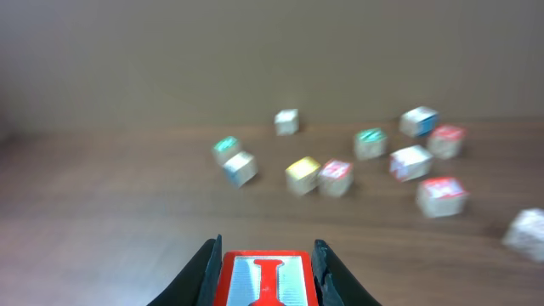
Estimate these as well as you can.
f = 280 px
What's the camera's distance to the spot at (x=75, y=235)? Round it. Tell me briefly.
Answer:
Maybe 38 centimetres.
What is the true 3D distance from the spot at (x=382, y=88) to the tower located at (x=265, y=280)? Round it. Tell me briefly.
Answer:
Around 44 centimetres.
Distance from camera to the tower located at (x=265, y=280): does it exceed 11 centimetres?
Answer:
Nope
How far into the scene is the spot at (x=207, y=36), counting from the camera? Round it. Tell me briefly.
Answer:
Close to 47 centimetres.
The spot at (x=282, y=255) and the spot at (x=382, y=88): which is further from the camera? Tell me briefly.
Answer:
The spot at (x=382, y=88) sits farther back.
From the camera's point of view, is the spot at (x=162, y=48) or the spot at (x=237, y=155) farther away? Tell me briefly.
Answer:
The spot at (x=162, y=48) is the more distant one.
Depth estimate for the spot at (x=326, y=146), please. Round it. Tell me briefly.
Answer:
45 centimetres.
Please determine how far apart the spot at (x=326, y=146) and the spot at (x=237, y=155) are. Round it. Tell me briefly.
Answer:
Estimated: 15 centimetres.
